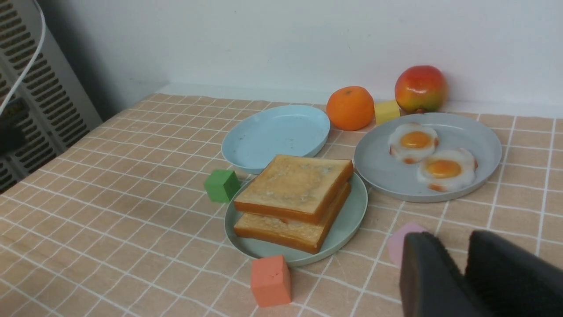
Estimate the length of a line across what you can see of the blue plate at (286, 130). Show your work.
Real span ≈ 18.6 cm
Edge pixels: (222, 154), (329, 120)
Span in pixels = sqrt((329 - 222)^2 + (154 - 120)^2) = 112 px
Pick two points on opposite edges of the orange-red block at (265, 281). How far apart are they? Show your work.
Real span ≈ 4.2 cm
Edge pixels: (250, 284), (290, 278)
Span in pixels = sqrt((290 - 250)^2 + (284 - 278)^2) = 40 px
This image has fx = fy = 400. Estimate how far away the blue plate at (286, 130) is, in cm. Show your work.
Depth = focal length * real span / span in pixels = 400 * 18.6 / 112 = 66.4 cm
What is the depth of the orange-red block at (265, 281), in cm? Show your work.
Depth = focal length * real span / span in pixels = 400 * 4.2 / 40 = 42.0 cm
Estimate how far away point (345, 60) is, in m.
0.715
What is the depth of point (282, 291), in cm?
40.5
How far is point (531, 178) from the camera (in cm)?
47.6
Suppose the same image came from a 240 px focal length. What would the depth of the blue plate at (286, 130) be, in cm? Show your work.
Depth = focal length * real span / span in pixels = 240 * 18.6 / 112 = 39.9 cm
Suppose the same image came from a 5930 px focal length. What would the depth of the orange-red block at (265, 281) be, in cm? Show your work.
Depth = focal length * real span / span in pixels = 5930 * 4.2 / 40 = 622.6 cm
